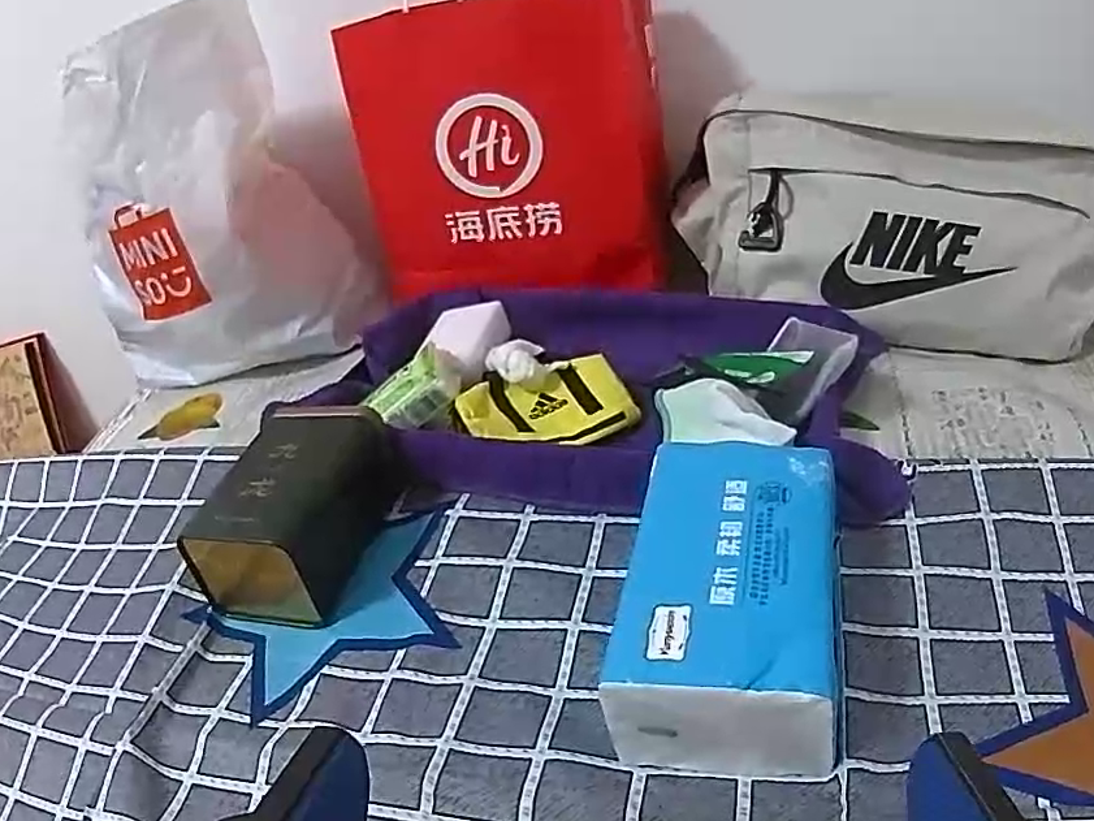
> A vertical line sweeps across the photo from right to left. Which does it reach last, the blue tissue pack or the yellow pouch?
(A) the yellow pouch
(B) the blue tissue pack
(A)
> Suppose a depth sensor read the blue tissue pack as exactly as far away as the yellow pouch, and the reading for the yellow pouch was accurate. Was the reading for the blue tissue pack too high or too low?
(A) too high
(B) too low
(A)
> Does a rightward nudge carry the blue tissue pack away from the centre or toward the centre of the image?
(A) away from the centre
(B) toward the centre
(A)
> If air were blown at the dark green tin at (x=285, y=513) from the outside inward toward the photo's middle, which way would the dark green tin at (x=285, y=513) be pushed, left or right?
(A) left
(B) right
(B)
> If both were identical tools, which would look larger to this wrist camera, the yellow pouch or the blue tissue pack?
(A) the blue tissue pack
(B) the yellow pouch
(A)
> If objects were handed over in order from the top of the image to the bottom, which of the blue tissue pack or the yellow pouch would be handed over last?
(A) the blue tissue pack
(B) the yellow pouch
(A)
